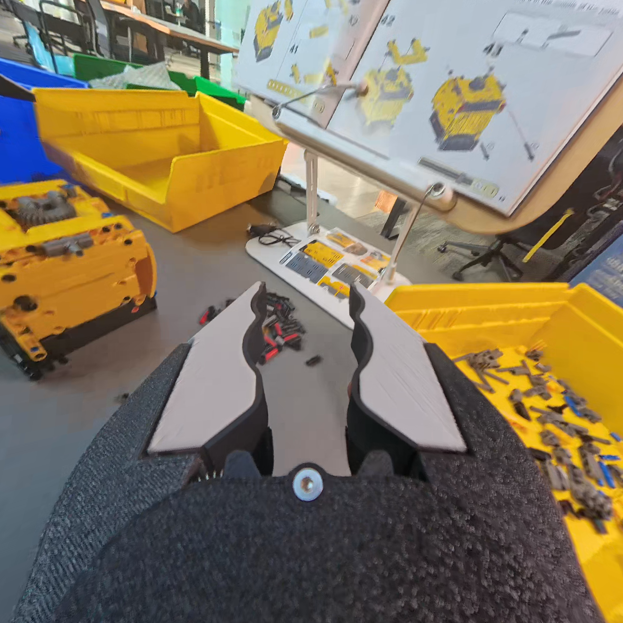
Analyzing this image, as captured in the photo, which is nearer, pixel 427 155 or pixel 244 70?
pixel 427 155

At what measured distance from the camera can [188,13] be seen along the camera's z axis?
479.0 centimetres

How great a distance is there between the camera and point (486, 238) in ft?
9.003

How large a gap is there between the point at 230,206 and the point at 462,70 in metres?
0.349

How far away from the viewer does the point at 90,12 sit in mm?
2364

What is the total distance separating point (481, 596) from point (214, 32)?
22.492 ft

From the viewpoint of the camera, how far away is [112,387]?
20.9 centimetres

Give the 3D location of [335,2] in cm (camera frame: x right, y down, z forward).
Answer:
(2.2, -28.2, 24.4)

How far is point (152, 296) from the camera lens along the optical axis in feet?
0.782

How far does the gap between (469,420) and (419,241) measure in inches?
97.77

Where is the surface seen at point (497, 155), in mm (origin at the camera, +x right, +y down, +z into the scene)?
(144, -121, 208)

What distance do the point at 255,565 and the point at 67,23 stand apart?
2800 mm

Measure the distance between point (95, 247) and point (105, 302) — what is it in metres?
0.054

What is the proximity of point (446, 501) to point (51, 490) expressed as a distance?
0.731ft

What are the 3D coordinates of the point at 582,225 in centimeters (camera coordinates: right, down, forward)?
(157.3, -50.1, 156.1)

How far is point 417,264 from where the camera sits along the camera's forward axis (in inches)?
19.09

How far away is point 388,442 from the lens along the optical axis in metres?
0.067

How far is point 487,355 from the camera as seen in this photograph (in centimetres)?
32.5

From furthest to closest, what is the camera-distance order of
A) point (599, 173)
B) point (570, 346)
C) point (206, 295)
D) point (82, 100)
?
point (599, 173) → point (82, 100) → point (570, 346) → point (206, 295)

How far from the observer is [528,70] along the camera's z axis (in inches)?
7.78

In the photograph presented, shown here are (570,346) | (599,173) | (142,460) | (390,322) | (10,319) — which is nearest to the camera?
(142,460)

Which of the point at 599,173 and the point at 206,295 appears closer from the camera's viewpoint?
the point at 206,295
